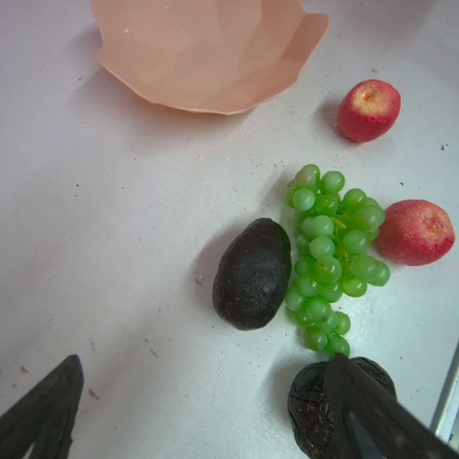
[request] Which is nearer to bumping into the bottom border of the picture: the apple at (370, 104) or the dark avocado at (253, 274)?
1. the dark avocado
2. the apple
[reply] 1
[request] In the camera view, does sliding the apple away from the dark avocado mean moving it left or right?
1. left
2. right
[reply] 2
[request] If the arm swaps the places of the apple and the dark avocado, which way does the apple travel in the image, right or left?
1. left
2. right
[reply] 1
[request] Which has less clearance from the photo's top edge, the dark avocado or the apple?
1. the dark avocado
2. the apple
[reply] 2
